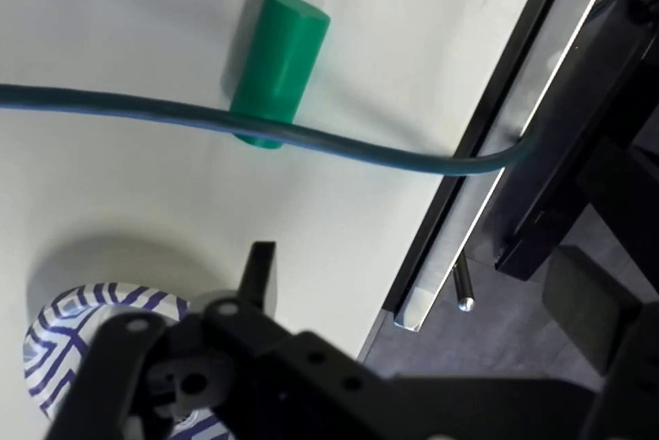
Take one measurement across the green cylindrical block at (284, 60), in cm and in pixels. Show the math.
Physical span: about 2.8 cm
Edge pixels: (249, 49), (311, 69)
Span in the image = sqrt((311 - 249)^2 + (69 - 49)^2) = 65 px
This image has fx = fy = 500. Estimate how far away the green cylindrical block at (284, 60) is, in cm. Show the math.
Depth = focal length * physical span / span in the image = 500 * 2.8 / 65 = 21.5 cm
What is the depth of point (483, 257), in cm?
128.5
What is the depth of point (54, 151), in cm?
27.3
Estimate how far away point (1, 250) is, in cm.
31.1
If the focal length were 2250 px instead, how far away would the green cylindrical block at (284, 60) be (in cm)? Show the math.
Depth = focal length * physical span / span in the image = 2250 * 2.8 / 65 = 96.9 cm
